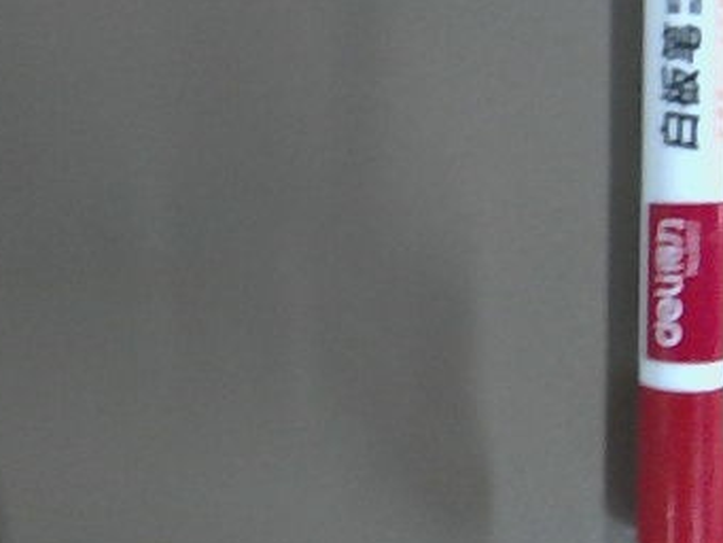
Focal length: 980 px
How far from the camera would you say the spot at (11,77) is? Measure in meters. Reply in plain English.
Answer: 0.17 m or so.
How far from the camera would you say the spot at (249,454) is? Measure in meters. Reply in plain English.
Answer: Roughly 0.18 m.
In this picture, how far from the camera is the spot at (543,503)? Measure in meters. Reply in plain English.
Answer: Roughly 0.19 m from the viewpoint.
